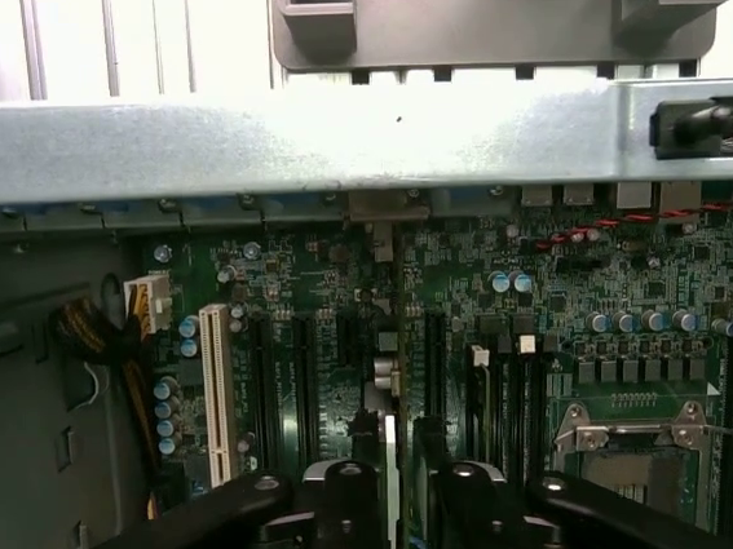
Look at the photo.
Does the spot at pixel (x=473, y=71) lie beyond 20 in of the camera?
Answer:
no
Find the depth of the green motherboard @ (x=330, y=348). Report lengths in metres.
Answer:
~0.243 m
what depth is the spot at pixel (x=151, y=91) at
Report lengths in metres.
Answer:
~0.252 m
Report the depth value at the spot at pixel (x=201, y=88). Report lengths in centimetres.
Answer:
~25.2 cm
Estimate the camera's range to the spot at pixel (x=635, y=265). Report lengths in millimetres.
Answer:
~236 mm
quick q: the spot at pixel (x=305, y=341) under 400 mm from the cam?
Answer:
yes
